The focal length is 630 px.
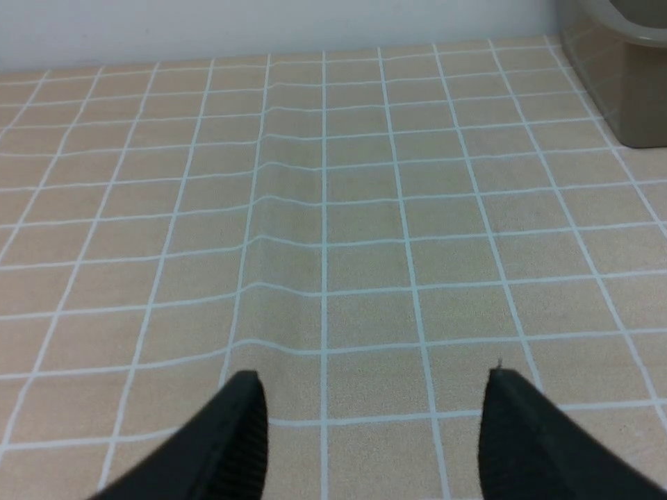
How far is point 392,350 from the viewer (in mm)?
299

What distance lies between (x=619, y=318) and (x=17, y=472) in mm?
279

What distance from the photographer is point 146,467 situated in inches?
3.19

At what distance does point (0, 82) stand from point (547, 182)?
449 millimetres

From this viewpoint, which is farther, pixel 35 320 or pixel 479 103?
pixel 479 103

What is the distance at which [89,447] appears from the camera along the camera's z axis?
0.27 m

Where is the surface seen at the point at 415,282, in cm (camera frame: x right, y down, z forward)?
(4.4, 1.8, 33.1)

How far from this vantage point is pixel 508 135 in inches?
17.02

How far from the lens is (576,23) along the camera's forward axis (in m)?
0.44

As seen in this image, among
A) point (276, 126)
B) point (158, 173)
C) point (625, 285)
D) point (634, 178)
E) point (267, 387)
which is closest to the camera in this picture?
point (267, 387)

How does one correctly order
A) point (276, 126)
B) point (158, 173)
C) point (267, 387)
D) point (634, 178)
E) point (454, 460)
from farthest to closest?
point (276, 126) → point (158, 173) → point (634, 178) → point (267, 387) → point (454, 460)

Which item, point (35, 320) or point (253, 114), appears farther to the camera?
point (253, 114)

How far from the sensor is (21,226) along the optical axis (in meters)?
0.39

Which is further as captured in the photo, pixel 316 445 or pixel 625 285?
pixel 625 285

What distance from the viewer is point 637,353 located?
0.941 ft

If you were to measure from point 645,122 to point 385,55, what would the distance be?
228 millimetres

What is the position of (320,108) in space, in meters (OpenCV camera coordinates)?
(-0.010, -0.107, 0.477)

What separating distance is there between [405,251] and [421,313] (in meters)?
0.05

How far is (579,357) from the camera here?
0.29 metres

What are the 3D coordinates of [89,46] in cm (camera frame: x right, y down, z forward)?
(-21.0, -17.5, 55.5)

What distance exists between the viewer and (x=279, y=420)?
274mm

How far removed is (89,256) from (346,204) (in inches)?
5.97

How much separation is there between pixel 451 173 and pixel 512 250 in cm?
7.9
